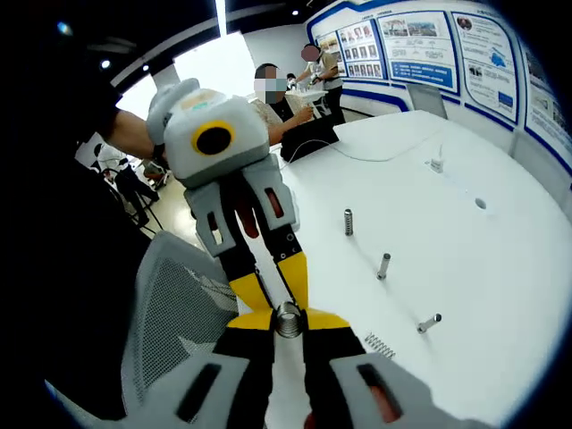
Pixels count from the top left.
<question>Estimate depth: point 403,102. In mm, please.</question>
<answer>1911 mm</answer>
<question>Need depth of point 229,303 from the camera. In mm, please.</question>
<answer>335 mm</answer>
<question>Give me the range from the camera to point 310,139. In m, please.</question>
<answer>0.614 m</answer>
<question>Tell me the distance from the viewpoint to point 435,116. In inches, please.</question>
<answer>27.9 in</answer>
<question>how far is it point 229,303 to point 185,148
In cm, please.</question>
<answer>31.9 cm</answer>
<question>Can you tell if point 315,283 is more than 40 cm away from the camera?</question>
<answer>nope</answer>
